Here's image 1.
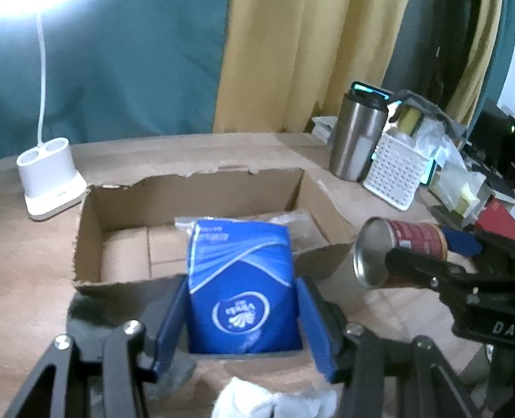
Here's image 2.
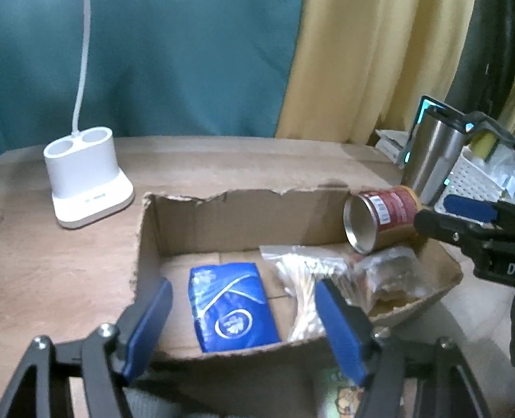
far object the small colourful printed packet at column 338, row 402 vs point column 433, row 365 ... The small colourful printed packet at column 338, row 402.
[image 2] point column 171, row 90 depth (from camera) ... 36cm.
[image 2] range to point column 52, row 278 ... 16cm.
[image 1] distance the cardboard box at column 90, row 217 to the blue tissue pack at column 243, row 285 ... 19cm.
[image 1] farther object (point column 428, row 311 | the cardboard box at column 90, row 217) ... Point column 428, row 311.
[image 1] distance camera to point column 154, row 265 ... 23cm.
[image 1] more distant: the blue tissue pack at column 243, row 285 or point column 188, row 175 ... Point column 188, row 175.
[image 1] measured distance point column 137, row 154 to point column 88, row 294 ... 33cm.
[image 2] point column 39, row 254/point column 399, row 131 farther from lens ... Point column 399, row 131.
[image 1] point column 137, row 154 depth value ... 41cm.
